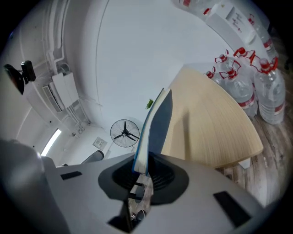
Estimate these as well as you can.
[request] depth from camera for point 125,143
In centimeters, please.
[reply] Around 173.5 centimeters
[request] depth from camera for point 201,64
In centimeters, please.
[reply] Around 56.5 centimeters
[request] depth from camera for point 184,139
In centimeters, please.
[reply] Around 20.3 centimeters
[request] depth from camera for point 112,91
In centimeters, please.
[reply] Around 128.7 centimeters
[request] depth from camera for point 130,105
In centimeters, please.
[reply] Around 142.4 centimeters
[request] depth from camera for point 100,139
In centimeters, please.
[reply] Around 273.7 centimeters
